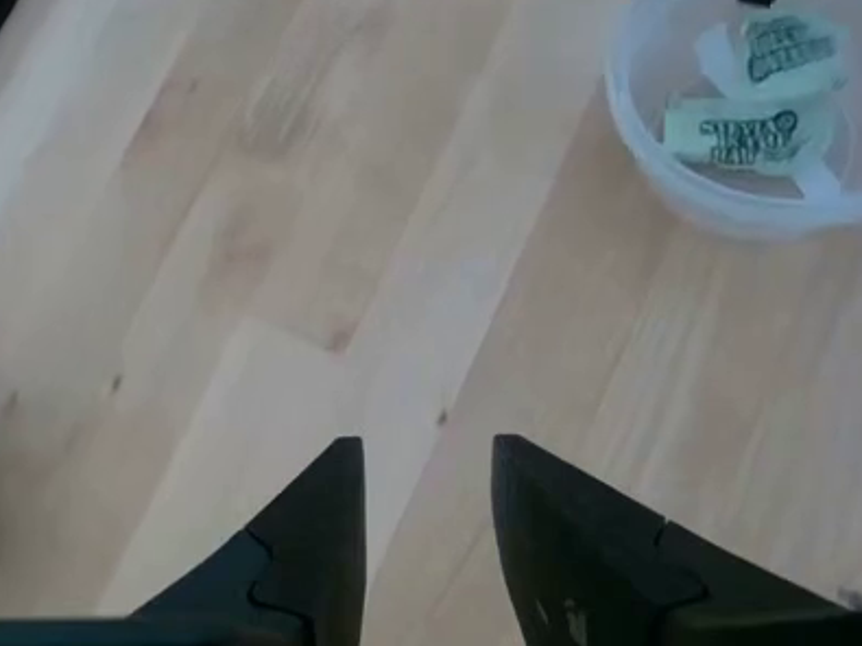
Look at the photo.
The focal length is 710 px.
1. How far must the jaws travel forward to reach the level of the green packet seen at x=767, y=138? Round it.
6 in
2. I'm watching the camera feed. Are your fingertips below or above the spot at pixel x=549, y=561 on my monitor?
Above
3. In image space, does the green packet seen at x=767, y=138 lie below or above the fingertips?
Above
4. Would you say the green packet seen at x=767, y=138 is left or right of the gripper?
Right
